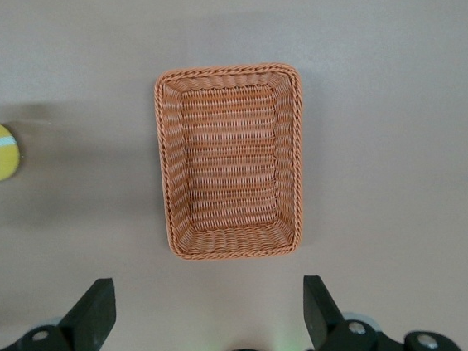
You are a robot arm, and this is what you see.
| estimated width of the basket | 241 millimeters |
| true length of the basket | 339 millimeters |
